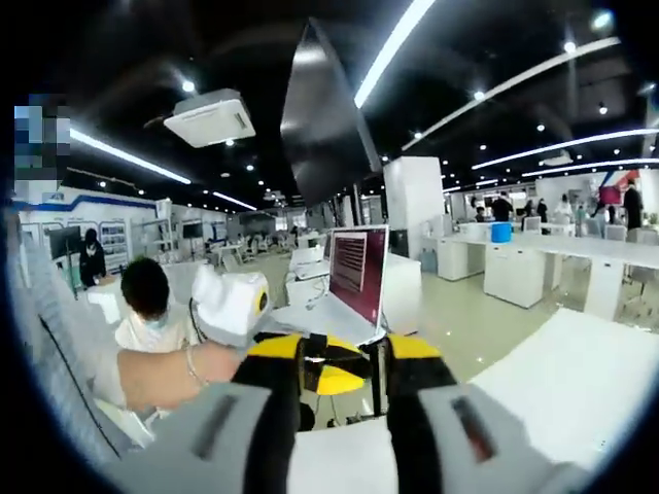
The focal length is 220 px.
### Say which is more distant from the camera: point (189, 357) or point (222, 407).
Point (189, 357).

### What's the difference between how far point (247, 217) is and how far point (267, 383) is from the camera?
About 5.6 m.

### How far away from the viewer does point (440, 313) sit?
About 2.3 m.

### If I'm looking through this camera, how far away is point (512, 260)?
About 2.0 m.

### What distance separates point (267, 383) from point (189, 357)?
About 0.2 m.

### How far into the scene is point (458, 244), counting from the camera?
About 3.2 m.

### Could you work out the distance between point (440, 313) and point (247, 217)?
About 5.3 m.

